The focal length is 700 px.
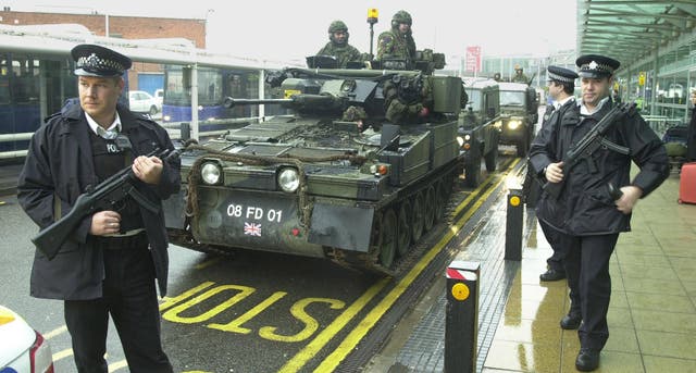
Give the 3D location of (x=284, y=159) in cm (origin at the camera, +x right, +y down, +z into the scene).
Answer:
(-64, -27, 705)

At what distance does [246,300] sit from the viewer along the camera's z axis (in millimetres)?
6973

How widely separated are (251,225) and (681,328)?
4.04m

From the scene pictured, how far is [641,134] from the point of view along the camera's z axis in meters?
4.79

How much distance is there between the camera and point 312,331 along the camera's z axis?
243 inches

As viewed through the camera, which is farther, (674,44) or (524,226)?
(674,44)

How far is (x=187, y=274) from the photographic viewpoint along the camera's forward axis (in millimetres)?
7879

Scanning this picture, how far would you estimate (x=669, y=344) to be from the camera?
5.48m

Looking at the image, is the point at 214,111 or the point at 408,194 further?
the point at 214,111

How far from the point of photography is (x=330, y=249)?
274 inches

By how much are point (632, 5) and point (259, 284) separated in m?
10.4

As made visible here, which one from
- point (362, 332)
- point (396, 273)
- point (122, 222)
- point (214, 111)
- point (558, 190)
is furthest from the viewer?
point (214, 111)

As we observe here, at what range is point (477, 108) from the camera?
15.8 metres

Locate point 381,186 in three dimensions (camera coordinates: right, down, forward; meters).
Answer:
(0.32, 0.00, 6.77)

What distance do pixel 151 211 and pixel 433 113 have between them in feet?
23.5

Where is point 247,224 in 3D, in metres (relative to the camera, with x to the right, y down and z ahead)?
(-1.02, 0.39, 7.15)

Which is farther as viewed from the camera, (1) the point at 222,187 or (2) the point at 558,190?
(1) the point at 222,187

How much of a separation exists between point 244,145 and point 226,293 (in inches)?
70.9

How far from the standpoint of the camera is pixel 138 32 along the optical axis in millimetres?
51344

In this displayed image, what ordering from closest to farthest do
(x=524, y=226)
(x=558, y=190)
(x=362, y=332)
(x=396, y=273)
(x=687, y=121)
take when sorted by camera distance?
(x=558, y=190), (x=362, y=332), (x=396, y=273), (x=524, y=226), (x=687, y=121)

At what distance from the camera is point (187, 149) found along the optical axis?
8008 millimetres

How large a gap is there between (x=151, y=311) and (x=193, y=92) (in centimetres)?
1618

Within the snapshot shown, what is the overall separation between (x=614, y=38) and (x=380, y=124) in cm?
1405
